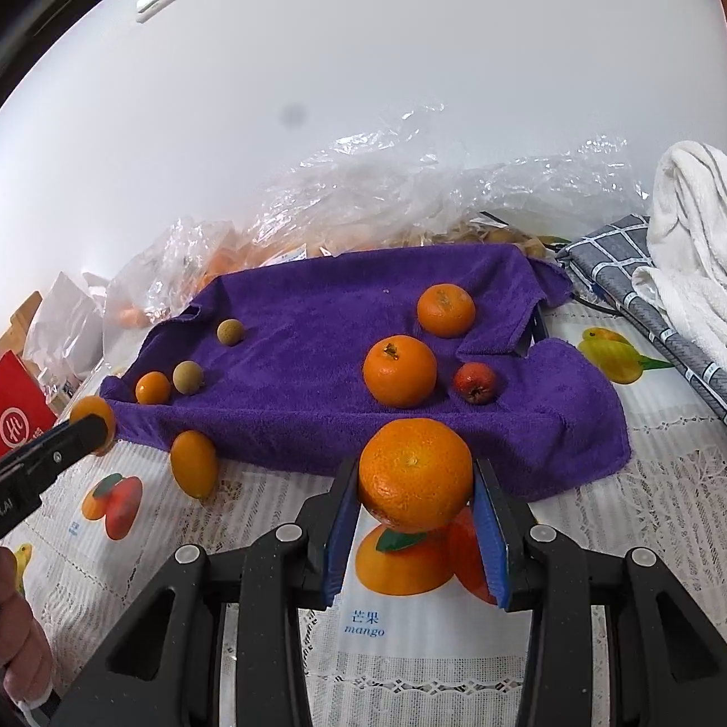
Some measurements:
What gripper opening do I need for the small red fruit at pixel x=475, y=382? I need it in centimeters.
I'd put it at 2.5 cm.
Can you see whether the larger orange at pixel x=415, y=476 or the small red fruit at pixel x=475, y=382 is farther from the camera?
The small red fruit, I'd say.
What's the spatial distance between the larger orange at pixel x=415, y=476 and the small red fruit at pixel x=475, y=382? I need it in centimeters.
Around 9.2 cm.
